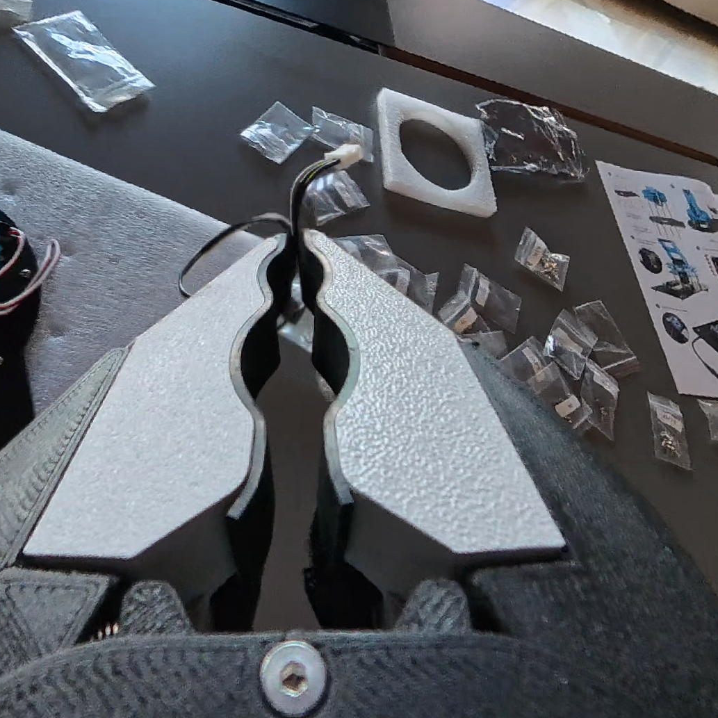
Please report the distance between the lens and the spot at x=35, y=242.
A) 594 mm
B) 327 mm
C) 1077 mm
B) 327 mm
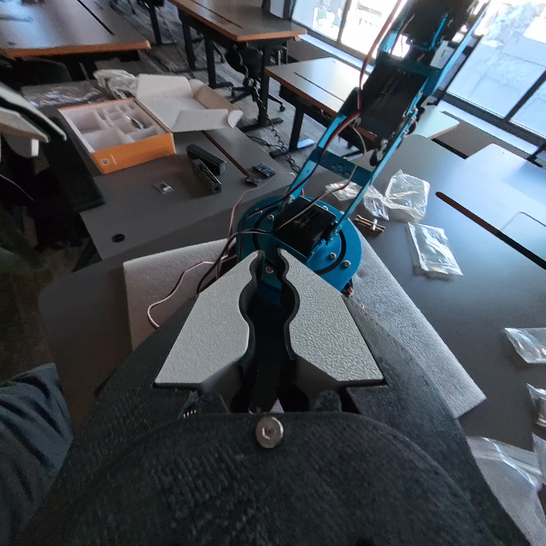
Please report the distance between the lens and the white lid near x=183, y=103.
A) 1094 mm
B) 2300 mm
A) 1094 mm
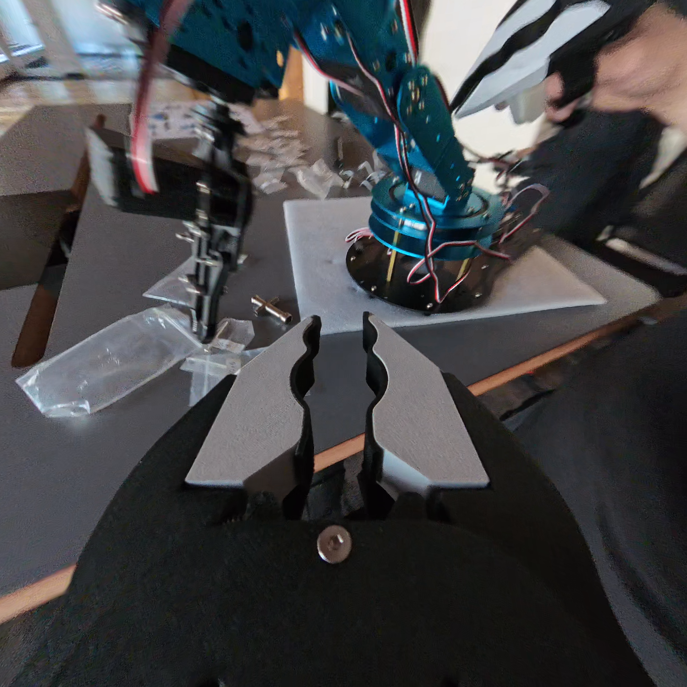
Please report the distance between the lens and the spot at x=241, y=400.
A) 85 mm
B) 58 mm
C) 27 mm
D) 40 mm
A) 85 mm
